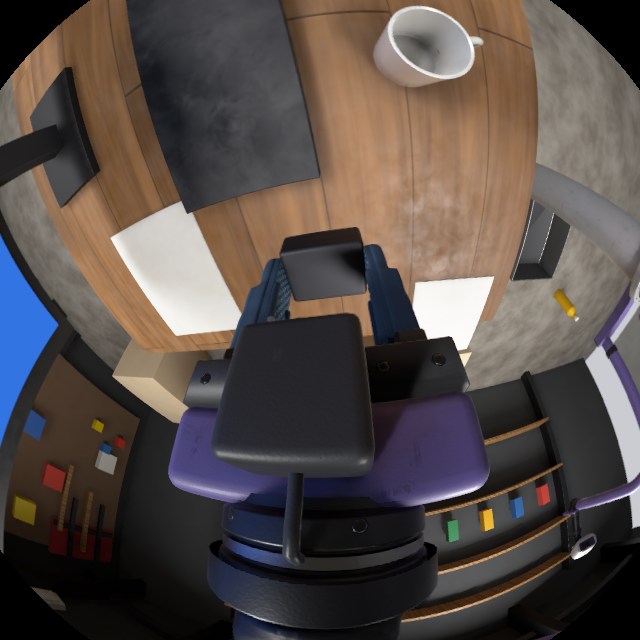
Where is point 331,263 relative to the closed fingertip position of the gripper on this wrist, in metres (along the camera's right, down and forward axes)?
(0.003, -0.001, -0.011)

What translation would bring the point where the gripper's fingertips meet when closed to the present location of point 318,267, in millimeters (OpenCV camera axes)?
(-5, 1, -9)

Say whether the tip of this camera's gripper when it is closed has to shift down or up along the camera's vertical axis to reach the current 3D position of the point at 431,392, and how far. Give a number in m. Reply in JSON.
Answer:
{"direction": "down", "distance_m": 0.054}

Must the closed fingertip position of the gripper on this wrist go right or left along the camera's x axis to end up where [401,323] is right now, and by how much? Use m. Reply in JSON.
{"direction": "right", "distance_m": 0.029}

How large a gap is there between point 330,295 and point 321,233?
42mm

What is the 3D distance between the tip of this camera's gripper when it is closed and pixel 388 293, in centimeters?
6.1

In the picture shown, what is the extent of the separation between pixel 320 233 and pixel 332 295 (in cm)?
4.3

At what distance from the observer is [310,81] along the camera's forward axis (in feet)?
0.62

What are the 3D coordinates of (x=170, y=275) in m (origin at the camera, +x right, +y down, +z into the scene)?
(-0.298, -0.089, 0.403)

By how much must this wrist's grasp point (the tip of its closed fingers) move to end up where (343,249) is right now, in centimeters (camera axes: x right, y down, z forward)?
(1.0, -0.8, -1.9)

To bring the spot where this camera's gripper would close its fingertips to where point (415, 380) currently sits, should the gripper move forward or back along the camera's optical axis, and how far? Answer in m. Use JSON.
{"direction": "back", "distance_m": 0.091}

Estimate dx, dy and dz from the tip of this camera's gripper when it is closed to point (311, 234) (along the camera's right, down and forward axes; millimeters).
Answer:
(-9, -22, -6)

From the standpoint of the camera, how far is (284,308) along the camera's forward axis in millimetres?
141

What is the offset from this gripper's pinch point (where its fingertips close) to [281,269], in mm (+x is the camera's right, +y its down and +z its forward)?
(-28, 3, -10)

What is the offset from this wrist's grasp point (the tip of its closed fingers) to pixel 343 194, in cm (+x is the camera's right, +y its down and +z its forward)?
(3.0, -14.5, 15.2)

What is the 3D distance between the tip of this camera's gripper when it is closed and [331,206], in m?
0.21

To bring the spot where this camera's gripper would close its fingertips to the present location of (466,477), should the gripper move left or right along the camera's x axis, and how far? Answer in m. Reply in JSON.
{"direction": "right", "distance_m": 0.031}

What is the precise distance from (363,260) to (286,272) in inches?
1.93

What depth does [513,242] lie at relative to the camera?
32.9 centimetres

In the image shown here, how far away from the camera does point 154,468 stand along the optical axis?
2293mm
